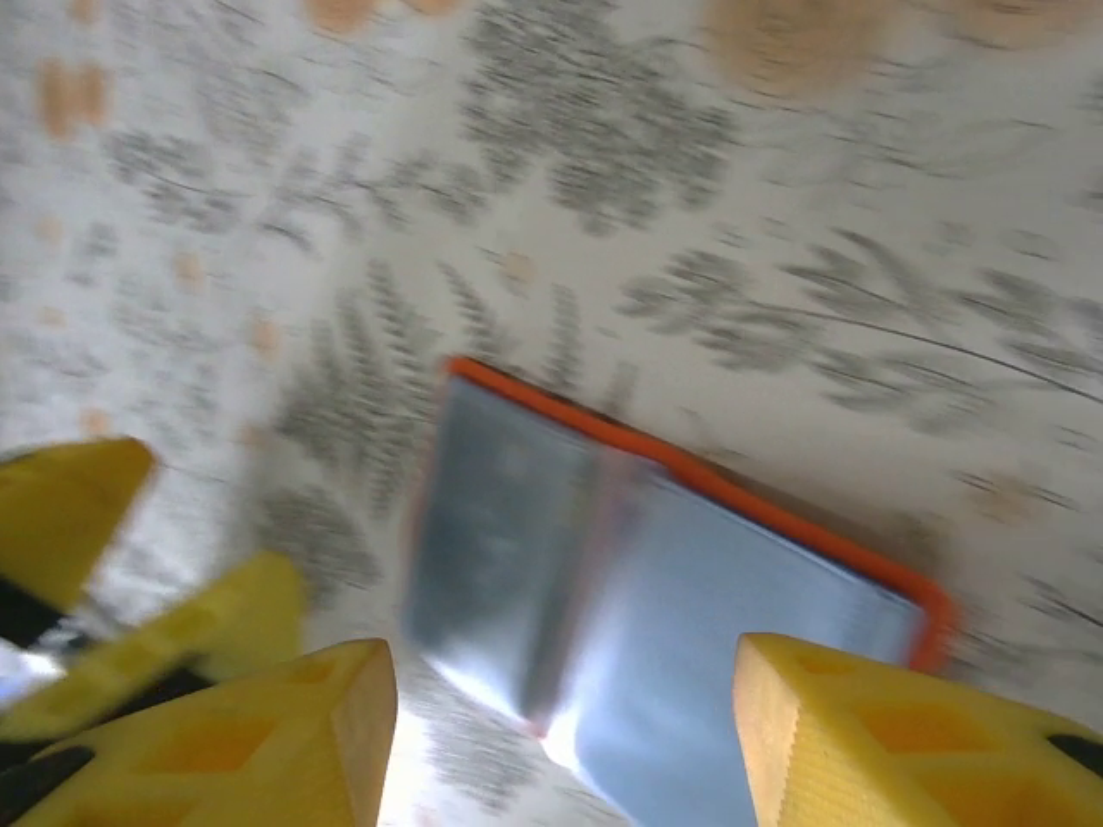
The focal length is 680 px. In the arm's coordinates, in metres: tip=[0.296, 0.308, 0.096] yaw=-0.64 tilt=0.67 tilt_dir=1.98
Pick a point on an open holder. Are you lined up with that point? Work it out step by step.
Open holder: at (655, 586)
Spot straight below the gripper: (743, 532)
Gap right in the picture ≈ -0.023 m
Gap up in the picture ≈ -0.018 m
Picture right, in the arm's axes = (cos(yaw), sin(yaw)) = (cos(-0.64), sin(-0.64)) = (0.802, -0.597)
Picture up, in the arm's axes = (-sin(yaw), cos(yaw)) = (0.597, 0.802)
Move = gap right * picture right + gap up * picture up = -0.023 * (0.802, -0.597) + (-0.018) * (0.597, 0.802) = (-0.029, -0.001) m
New position = tip + move = (0.296, 0.308) + (-0.029, -0.001) = (0.267, 0.307) m
Length of the move = sqrt((-0.029)^2 + (-0.001)^2) = 0.029 m
Lined up (within 0.02 m)? 0.029 >= 0.02, so no
